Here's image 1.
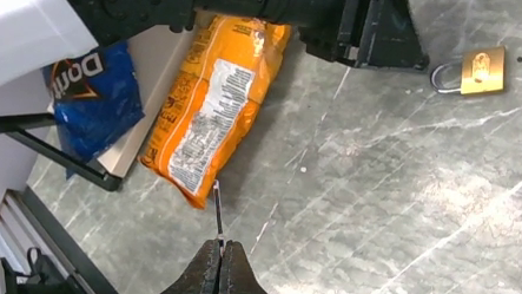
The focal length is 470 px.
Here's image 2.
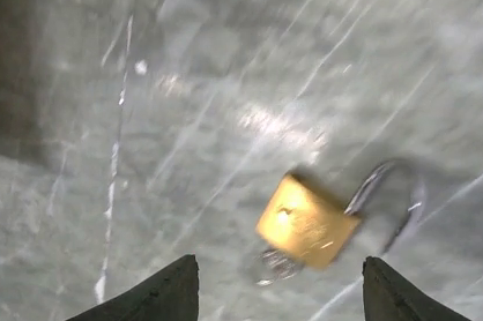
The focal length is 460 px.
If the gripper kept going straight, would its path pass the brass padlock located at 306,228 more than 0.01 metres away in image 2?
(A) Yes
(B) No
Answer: A
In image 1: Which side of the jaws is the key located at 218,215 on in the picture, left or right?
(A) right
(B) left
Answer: B
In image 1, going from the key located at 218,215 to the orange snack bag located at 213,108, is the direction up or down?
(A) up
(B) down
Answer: A
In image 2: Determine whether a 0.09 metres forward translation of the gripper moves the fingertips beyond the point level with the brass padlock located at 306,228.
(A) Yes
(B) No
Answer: A
